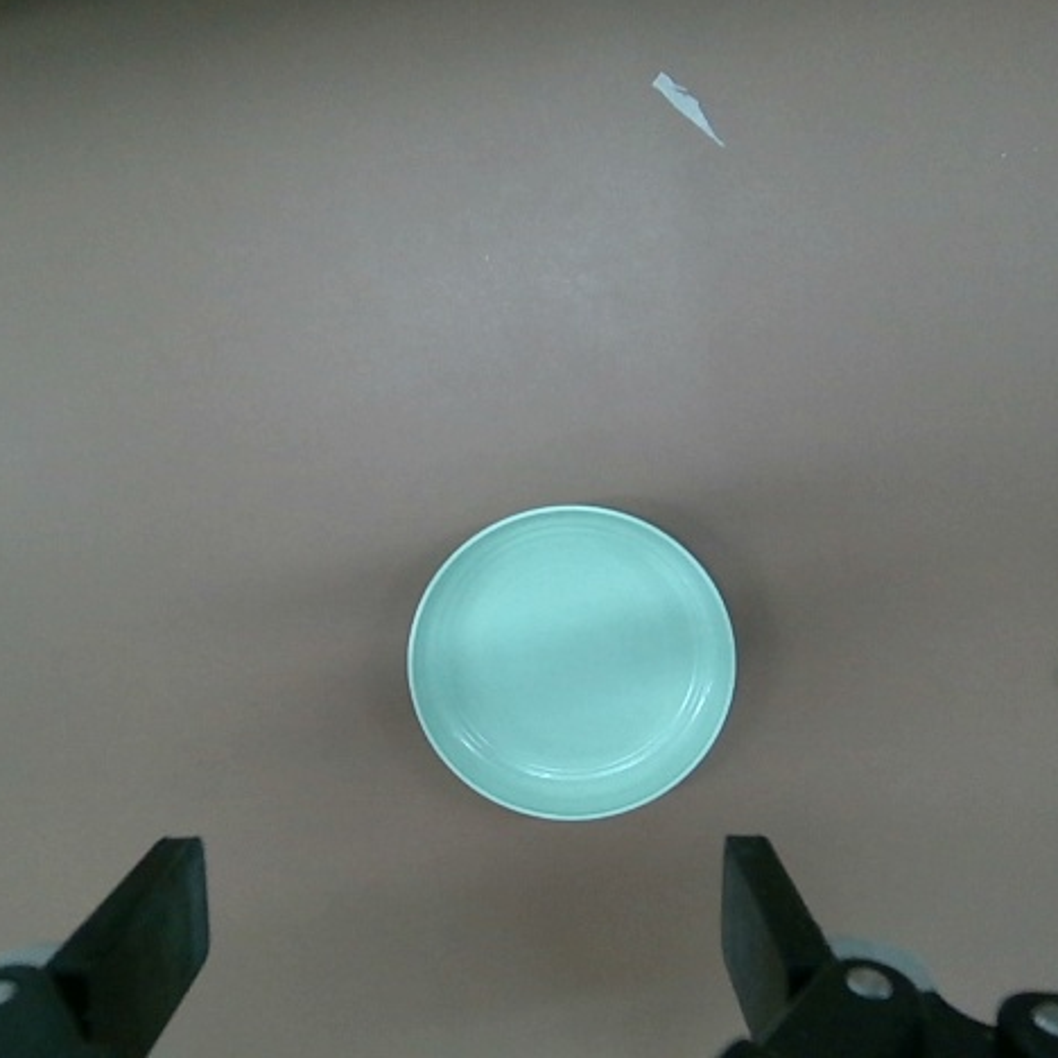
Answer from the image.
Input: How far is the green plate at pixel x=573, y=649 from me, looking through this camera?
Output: approx. 54.9 cm
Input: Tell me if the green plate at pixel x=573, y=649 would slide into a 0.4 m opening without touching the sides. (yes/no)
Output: yes
